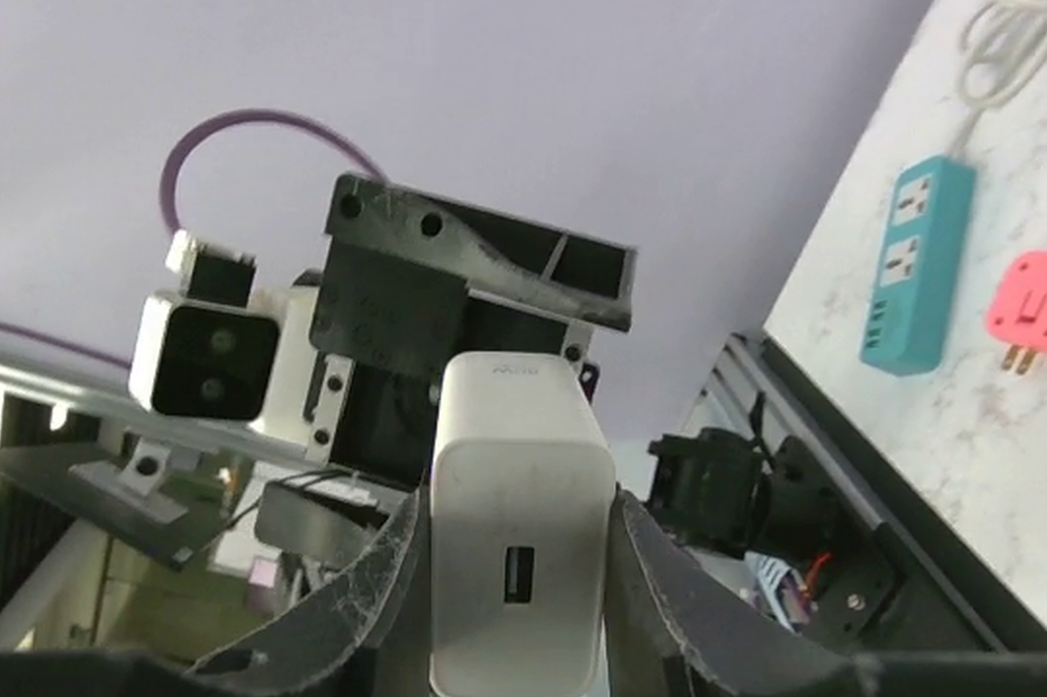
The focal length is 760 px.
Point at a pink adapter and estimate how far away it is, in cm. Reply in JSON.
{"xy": [1044, 305], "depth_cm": 43.8}
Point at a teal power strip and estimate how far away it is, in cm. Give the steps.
Position in the image: (919, 263)
Edges: (896, 376), (941, 155)
Size in pixels = √((941 - 896)² + (376 - 155)²) = 226 px
Actual size ≈ 16.4 cm
Distance = focal length × actual size / size in pixels = 760 × 16.4 / 226 = 55.2 cm
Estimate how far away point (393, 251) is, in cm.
23.4
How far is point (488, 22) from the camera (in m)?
0.704
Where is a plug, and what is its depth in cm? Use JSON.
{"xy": [515, 534], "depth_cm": 12.9}
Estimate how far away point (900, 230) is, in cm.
56.7
